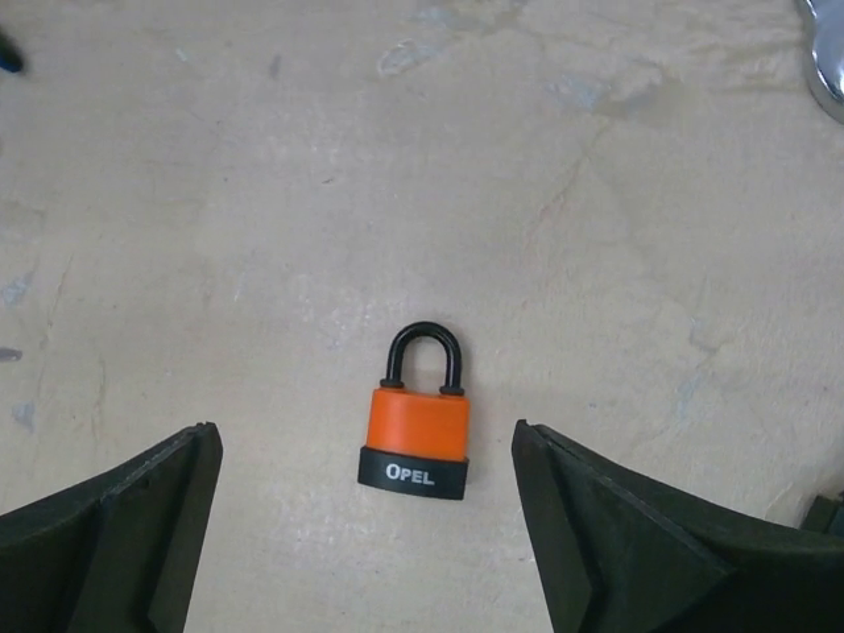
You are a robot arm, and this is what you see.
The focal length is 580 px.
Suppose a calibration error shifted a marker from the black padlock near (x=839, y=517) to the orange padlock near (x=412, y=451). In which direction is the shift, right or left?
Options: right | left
left
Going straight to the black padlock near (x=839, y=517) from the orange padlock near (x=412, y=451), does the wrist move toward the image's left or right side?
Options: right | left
right
